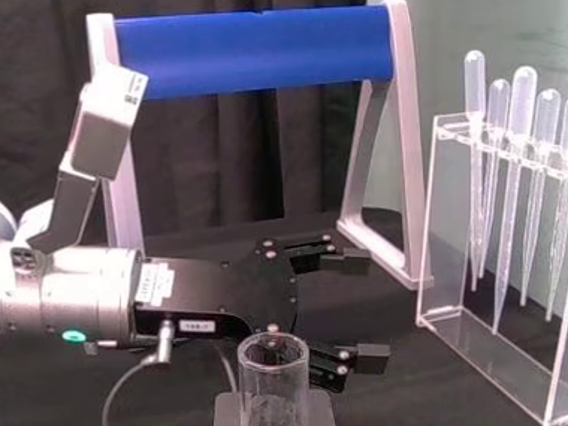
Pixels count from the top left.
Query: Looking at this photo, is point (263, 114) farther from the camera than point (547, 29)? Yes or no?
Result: Yes
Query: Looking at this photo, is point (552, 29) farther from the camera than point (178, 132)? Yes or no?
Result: No
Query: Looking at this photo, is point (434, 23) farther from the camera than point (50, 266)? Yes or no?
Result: Yes
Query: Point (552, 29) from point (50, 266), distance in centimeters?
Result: The estimated distance from point (50, 266) to point (552, 29) is 81.7 centimetres.
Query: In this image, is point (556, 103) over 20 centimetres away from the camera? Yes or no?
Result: Yes
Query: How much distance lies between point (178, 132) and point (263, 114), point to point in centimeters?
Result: The segment joining point (178, 132) and point (263, 114) has a length of 19.0 centimetres.
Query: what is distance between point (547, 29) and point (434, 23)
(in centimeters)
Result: The distance separating point (547, 29) and point (434, 23) is roughly 30.5 centimetres.
